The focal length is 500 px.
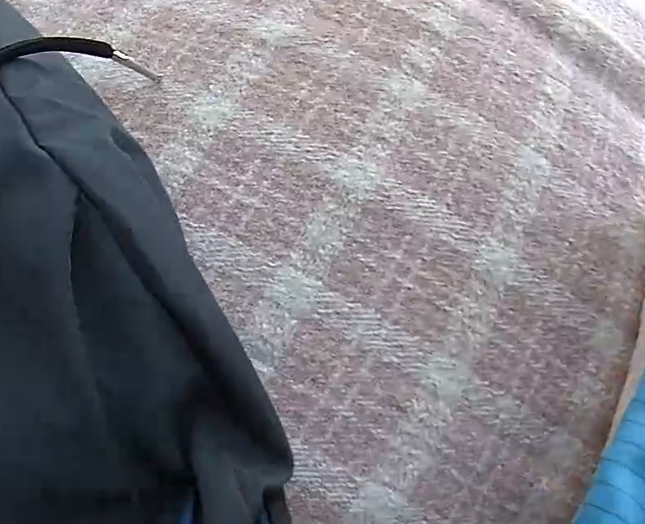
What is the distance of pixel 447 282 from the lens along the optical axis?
15.1 cm

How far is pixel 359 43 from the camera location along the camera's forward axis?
0.176 metres

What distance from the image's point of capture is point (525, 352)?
14.8cm

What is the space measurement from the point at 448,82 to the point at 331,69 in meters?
0.043

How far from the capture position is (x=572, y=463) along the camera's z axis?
0.457 ft

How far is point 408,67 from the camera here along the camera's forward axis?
0.574 ft

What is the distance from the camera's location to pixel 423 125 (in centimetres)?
16.7

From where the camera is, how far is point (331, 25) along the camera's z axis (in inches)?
6.99

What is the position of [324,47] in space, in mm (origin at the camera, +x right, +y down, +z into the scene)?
(4, -79, 174)

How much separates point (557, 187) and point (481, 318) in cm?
6.2

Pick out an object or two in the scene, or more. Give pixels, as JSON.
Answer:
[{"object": "checked blanket", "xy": [386, 192]}]

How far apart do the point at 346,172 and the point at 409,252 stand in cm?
3.1

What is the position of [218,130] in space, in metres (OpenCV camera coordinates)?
(-0.032, -0.044, 0.159)

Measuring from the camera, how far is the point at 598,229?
16.6 centimetres
